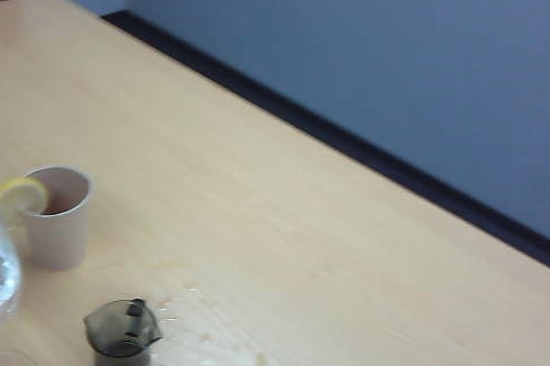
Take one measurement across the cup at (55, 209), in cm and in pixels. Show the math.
Real size ≈ 10.8 cm
Opposite edges: (49, 268), (61, 165)
Size in pixels = √((61 − 49)² + (268 − 165)²) = 104 px
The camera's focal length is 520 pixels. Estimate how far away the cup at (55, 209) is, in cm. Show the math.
Depth = focal length × real size ÷ size in pixels = 520 × 10.8 ÷ 104 = 54.0 cm
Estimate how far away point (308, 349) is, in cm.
52.3
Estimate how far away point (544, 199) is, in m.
1.601
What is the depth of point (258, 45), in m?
2.093
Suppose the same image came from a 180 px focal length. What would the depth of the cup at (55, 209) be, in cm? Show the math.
Depth = focal length × real size ÷ size in pixels = 180 × 10.8 ÷ 104 = 18.7 cm
